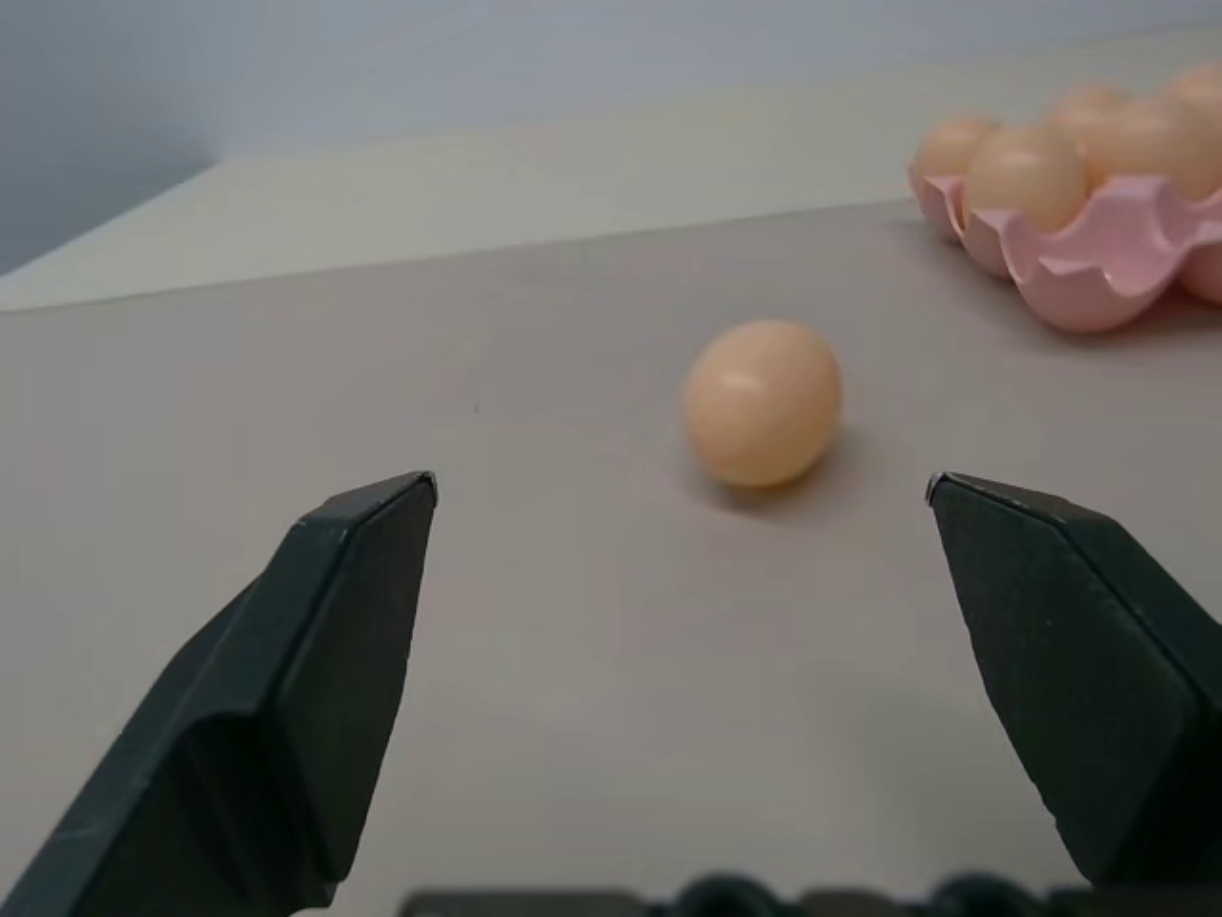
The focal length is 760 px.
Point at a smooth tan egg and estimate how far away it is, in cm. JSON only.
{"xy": [760, 396], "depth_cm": 18.0}
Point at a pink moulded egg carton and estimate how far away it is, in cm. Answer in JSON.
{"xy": [1093, 276], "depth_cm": 21.5}
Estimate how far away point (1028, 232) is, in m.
0.25
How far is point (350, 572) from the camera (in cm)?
7.2
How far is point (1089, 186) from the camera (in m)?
0.26
